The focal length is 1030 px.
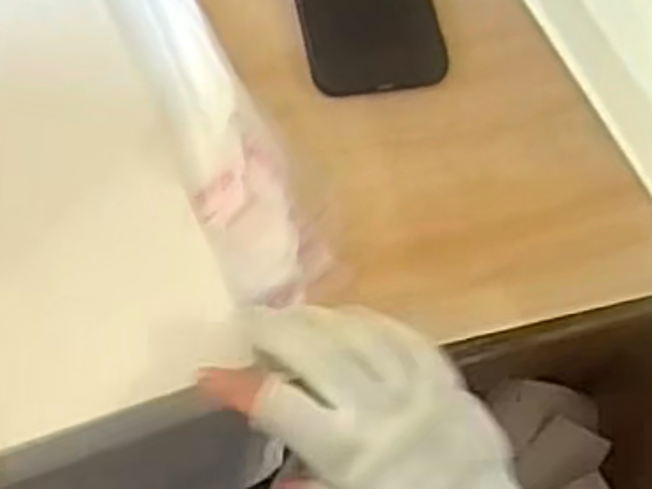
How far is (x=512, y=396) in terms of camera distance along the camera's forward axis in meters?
1.228

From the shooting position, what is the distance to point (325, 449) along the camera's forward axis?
0.438m

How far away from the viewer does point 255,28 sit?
23.63 inches

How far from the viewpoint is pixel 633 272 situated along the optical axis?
22.35 inches

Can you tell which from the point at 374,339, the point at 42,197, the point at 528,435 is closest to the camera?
the point at 374,339

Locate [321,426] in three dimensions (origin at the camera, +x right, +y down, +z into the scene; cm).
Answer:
(-0.2, 7.8, 43.9)

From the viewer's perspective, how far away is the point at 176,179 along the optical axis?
1.757ft

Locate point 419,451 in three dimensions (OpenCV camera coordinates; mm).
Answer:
(39, 87, 435)

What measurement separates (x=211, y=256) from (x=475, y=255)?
0.142 m

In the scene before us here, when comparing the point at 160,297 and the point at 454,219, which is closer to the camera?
the point at 160,297

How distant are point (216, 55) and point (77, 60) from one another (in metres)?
0.075

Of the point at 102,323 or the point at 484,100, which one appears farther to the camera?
the point at 484,100

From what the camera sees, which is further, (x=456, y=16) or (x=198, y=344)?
(x=456, y=16)

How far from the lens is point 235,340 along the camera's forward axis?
494mm

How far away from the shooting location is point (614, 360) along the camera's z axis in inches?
46.29

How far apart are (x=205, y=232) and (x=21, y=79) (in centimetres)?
13.5

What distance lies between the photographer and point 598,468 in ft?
3.965

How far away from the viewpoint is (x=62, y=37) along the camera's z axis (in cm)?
56.9

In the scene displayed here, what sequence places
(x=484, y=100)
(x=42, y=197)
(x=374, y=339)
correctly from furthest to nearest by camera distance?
(x=484, y=100) → (x=42, y=197) → (x=374, y=339)

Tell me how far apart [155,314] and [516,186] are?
21.1cm

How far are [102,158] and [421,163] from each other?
0.172 m

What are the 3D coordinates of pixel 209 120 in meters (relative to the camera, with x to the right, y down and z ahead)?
(-0.061, -0.064, 0.545)

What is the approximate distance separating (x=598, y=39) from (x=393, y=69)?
0.344ft
